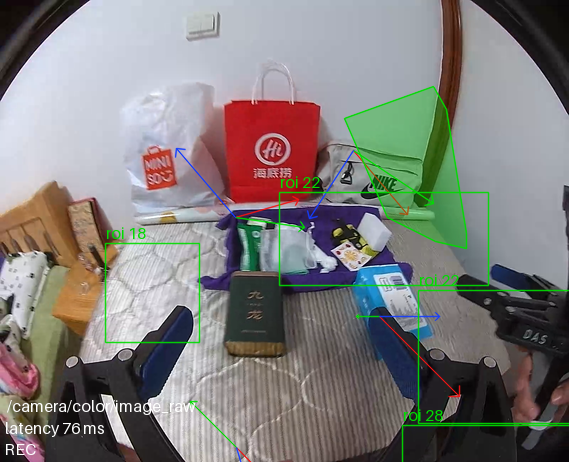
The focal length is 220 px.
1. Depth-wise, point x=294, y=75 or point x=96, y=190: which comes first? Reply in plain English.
Point x=294, y=75 is nearer the lens.
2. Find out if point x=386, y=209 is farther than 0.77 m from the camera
No
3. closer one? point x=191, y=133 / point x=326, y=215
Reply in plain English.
Should be point x=191, y=133.
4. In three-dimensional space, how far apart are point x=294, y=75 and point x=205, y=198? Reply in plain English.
approx 0.417 m
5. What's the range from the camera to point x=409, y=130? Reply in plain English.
0.590 m from the camera.
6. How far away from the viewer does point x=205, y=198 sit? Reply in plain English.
Roughly 0.513 m.
